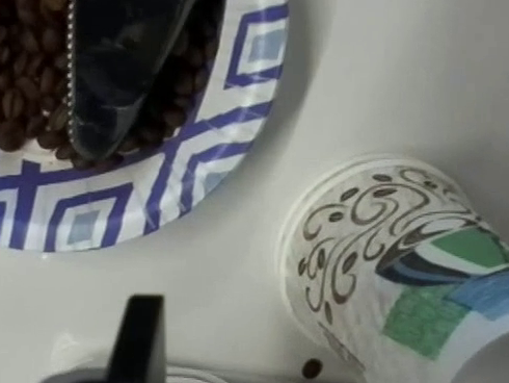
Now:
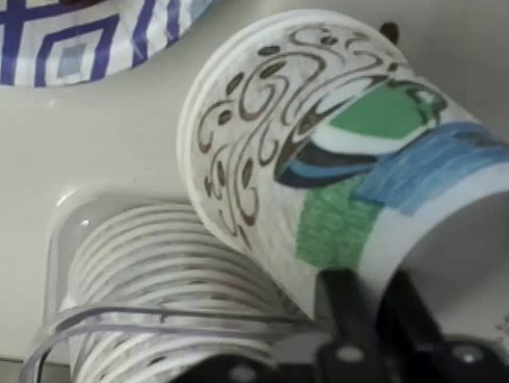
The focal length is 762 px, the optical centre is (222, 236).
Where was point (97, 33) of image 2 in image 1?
[110, 201]
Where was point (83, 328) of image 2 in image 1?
out of view
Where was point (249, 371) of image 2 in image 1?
on the gripper
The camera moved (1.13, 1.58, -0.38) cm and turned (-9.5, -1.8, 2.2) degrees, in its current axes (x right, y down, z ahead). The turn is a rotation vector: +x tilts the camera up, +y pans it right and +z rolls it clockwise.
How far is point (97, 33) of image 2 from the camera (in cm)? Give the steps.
Match in image 1: (110, 201)
Lens distortion: small
With the camera's turn undone = (110, 201) rotated by (9.5, 1.8, -2.2) degrees = (129, 77)
Disparity in y = 77 - 33 = 44 px
Pixels from centre = 77 - 236 = -159 px
Depth = (focal length · move down - pixels from centre · move ahead) / disparity = (762 · 1.58 - (-159) · (-0.38)) / 44 = (1203.96 - 60.42) / 44 = 1143.54 / 44 = 26.0 cm
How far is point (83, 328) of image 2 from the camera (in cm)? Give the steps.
Match in image 1: out of view, so can't triangulate
Estimated depth ≈ 24.2 cm
